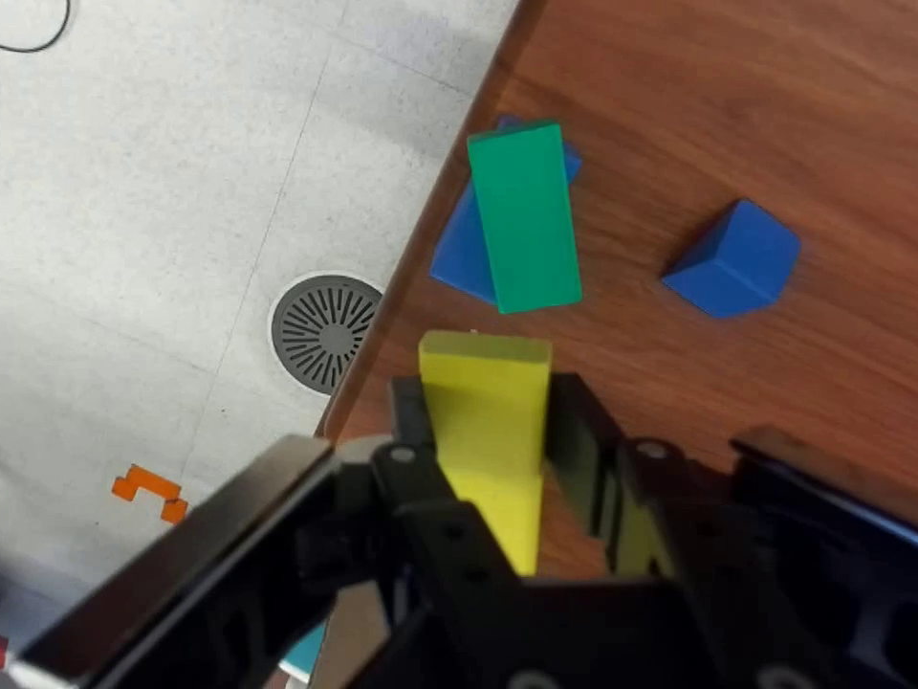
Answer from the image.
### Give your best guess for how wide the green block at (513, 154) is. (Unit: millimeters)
27 millimeters

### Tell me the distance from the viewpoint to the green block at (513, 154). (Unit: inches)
8.3 inches

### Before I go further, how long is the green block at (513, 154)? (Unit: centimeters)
5.8 centimeters

